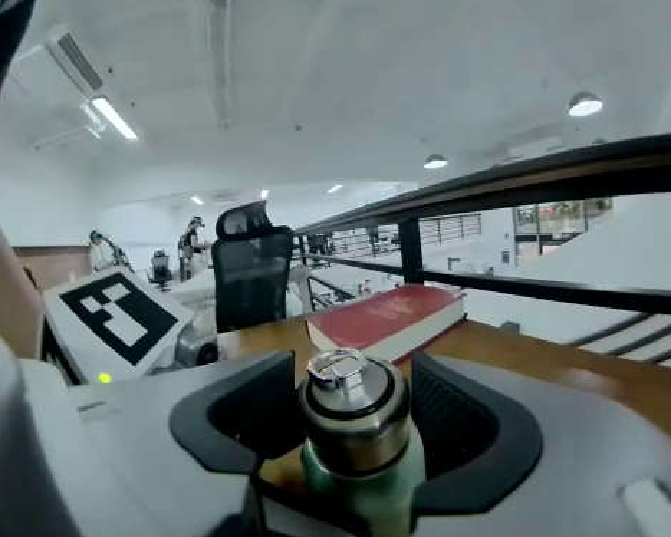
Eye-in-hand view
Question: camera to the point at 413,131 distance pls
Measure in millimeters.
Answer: Estimated at 3992 mm.

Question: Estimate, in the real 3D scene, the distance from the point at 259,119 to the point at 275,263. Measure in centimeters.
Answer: It comes to 380.8 cm.

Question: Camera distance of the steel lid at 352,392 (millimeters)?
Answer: Approximately 83 mm.

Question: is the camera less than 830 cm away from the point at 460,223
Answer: yes

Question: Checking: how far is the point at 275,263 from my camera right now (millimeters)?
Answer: Estimated at 961 mm.

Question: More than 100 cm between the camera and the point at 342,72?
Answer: yes

